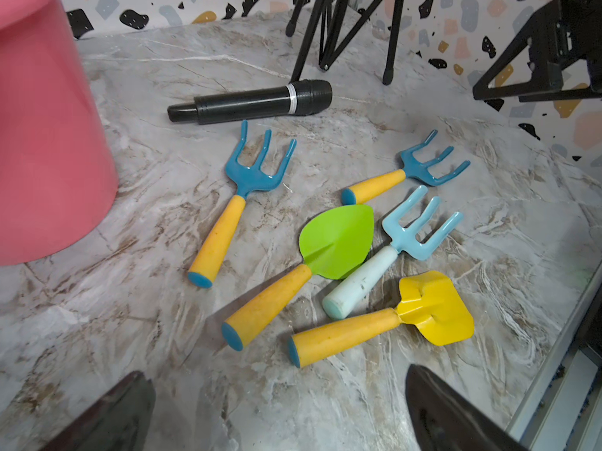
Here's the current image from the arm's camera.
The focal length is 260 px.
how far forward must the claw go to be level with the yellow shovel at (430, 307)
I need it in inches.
5.1
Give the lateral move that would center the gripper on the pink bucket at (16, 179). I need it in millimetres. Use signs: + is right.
-171
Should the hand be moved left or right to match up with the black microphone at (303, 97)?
right
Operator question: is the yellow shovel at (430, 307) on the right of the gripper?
Yes
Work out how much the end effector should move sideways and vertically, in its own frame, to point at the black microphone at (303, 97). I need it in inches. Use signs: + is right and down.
1.3, -3.3
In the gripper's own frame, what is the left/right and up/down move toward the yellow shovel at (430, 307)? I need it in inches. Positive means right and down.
5.7, 3.3
